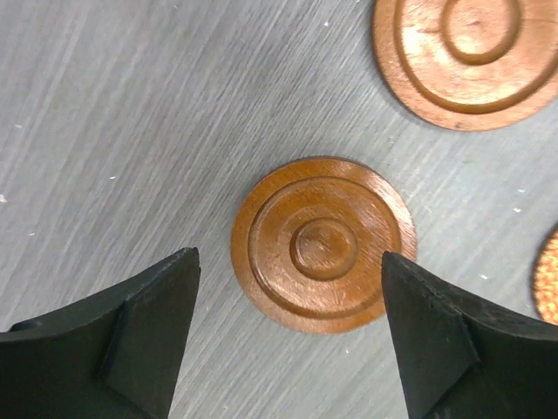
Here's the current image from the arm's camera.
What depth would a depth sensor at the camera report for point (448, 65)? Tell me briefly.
Point (448, 65) has a depth from the camera of 194 millimeters.
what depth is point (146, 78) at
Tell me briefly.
The depth of point (146, 78) is 218 millimeters.
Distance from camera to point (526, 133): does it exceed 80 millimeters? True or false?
True
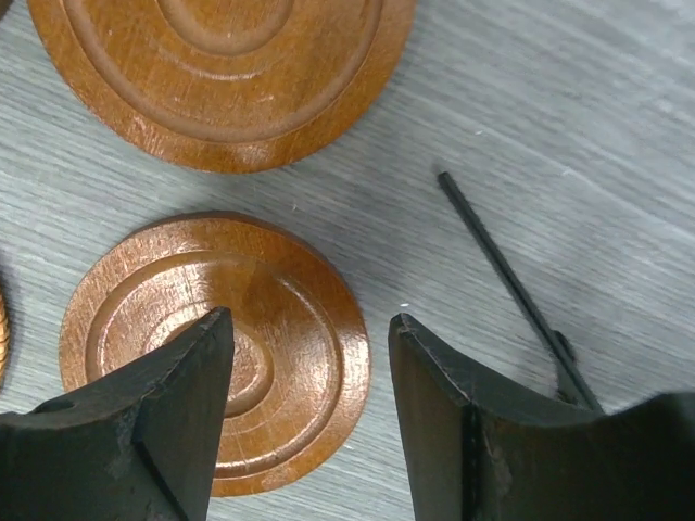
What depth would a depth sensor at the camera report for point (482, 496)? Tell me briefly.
Point (482, 496) has a depth from the camera of 66 millimeters.
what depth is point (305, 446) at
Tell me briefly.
The depth of point (305, 446) is 179 millimeters.
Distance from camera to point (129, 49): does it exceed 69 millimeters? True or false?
True
